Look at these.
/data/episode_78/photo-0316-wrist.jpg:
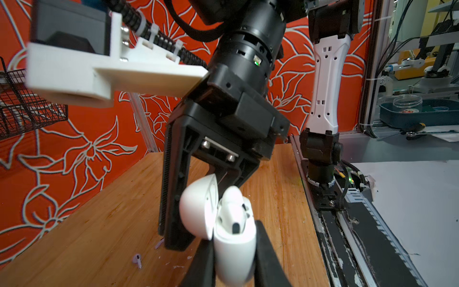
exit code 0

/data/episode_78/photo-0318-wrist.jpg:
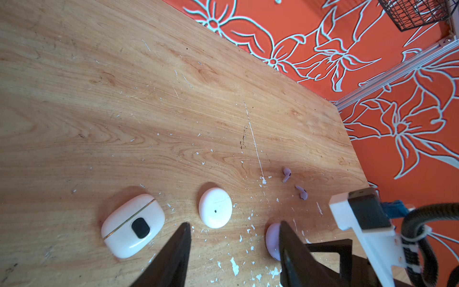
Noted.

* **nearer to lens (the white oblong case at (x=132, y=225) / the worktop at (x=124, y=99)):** the white oblong case
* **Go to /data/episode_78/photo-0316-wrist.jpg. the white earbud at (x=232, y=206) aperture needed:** 0.013 m
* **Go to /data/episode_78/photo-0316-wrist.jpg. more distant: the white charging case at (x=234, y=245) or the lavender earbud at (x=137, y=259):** the lavender earbud
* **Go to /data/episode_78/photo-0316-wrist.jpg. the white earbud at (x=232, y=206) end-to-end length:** 0.023 m
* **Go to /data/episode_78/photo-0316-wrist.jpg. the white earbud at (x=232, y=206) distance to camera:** 0.077 m
